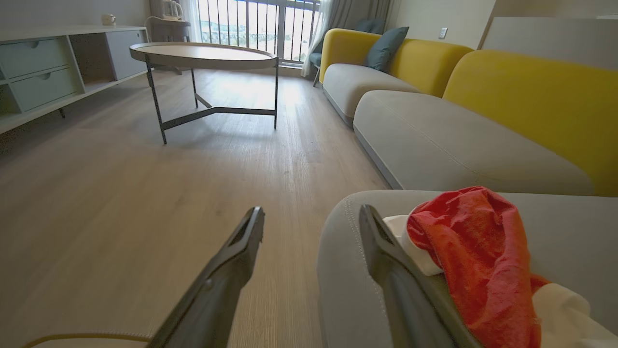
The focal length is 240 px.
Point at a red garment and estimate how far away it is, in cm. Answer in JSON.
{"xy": [464, 226], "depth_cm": 32.0}
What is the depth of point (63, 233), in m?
0.773
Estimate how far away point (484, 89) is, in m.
1.335
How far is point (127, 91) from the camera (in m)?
2.150
